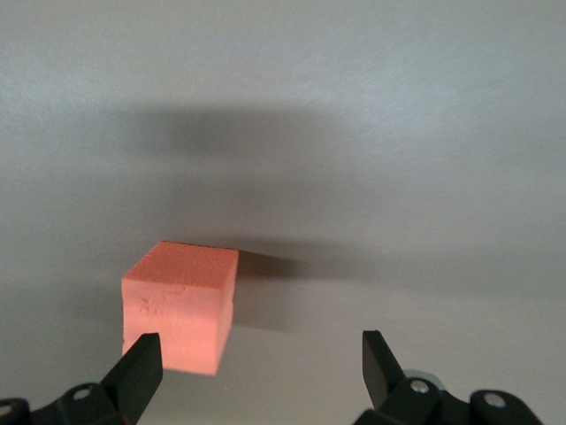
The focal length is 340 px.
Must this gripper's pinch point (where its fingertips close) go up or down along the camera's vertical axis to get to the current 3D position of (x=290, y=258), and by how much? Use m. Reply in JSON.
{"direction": "up", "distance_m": 0.026}

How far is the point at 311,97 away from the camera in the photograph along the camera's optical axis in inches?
9.01

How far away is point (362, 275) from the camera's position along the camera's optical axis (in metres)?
0.26

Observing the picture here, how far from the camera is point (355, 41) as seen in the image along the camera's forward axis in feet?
0.71

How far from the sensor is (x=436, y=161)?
23.5cm

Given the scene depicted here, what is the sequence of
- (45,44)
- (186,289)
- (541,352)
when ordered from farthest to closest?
(541,352) > (45,44) > (186,289)

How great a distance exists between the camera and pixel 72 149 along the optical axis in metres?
0.25

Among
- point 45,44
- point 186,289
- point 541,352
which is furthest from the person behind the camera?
point 541,352

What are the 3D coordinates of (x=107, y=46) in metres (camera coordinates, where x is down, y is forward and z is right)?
(-0.112, 0.228, -0.119)

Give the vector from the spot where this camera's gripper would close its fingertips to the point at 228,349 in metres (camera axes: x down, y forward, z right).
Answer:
(0.054, 0.123, -0.037)

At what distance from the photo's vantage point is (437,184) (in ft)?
0.79

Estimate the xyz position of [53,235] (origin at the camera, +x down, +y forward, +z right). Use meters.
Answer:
(0.017, 0.268, -0.183)

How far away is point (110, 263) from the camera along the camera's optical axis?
0.27m

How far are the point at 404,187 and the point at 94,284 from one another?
0.838 ft

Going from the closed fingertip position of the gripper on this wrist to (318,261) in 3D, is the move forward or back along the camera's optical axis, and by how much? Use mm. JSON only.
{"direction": "forward", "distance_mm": 97}

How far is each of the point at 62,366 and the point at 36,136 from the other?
201mm

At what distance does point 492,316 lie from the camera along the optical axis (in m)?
0.26

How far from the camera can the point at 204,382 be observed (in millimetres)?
298

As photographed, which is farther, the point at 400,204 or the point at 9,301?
the point at 9,301

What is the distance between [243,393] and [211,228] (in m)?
0.15

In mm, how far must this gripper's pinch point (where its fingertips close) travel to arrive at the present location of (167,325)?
77

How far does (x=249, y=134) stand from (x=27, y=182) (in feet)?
0.57

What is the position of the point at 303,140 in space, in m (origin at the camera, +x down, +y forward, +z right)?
(-0.051, 0.237, 0.013)

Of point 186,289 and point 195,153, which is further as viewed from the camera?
point 195,153

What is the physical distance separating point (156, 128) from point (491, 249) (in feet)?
0.84

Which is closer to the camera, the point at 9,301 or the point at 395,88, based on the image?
the point at 395,88

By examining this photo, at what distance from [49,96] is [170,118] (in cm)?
8.7
